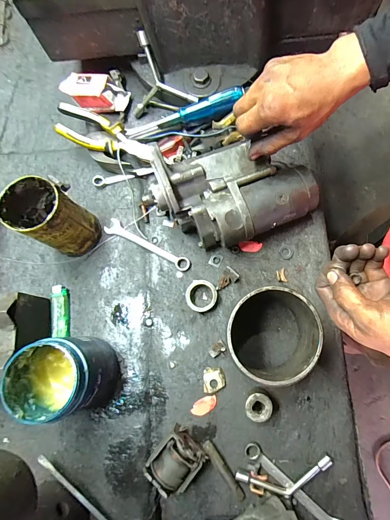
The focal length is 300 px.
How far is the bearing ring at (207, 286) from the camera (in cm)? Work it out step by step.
Opposite edges: (201, 279), (201, 313)
True span parallel to the image plane ~ 5.0 cm
Apparent span = 313 - 279 = 34 px
Depth = focal length * true span / apparent span = 300 * 5.0 / 34 = 44.1 cm
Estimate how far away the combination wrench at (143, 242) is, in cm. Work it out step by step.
Opposite edges: (109, 225), (191, 266)
True span parallel to the image plane ~ 14.2 cm
Apparent span = sqrt((191 - 109)**2 + (266 - 225)**2) = 92 px
Depth = focal length * true span / apparent span = 300 * 14.2 / 92 = 46.3 cm
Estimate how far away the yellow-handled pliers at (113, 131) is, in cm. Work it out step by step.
Opposite edges: (58, 110), (152, 151)
True span parallel to the image plane ~ 16.0 cm
Apparent span = sqrt((152 - 58)**2 + (151 - 110)**2) = 103 px
Depth = focal length * true span / apparent span = 300 * 16.0 / 103 = 46.6 cm
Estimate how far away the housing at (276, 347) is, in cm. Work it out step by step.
Opposite edges: (274, 286), (274, 387)
True span parallel to the image plane ~ 13.1 cm
Apparent span = 387 - 286 = 101 px
Depth = focal length * true span / apparent span = 300 * 13.1 / 101 = 38.9 cm
